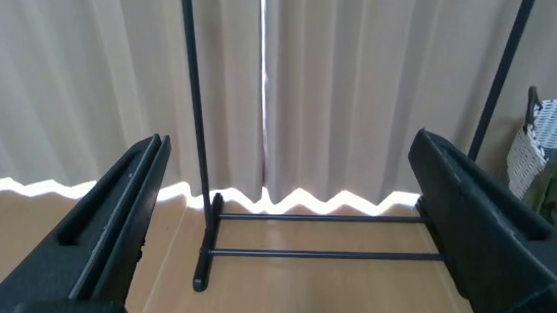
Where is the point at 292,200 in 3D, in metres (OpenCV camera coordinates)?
(0.049, 0.161, 1.239)

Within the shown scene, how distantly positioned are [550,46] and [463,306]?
0.73 meters

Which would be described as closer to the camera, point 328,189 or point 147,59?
point 147,59

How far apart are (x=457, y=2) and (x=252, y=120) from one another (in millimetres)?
649

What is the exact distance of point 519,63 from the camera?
95.8 cm

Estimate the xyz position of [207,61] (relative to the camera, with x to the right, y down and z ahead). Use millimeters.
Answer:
(-216, -288, 1006)

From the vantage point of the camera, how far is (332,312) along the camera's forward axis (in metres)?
0.89

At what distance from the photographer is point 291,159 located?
1165 mm

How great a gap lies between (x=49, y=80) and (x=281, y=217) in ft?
2.91

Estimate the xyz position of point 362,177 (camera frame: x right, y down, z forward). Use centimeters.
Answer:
(29.5, 7.5, 119.6)

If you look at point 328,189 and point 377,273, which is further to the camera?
point 328,189

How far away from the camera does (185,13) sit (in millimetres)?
736

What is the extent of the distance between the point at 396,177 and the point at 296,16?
661 millimetres

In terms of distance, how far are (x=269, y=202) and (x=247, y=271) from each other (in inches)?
11.53

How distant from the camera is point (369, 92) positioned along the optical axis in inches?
40.67

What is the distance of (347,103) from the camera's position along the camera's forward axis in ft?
3.45

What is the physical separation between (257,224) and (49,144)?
81.2 cm

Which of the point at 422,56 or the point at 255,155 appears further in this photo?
the point at 255,155

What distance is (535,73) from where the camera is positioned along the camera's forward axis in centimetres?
95.8

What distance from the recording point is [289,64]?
38.96 inches

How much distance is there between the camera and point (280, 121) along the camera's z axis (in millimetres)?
1066
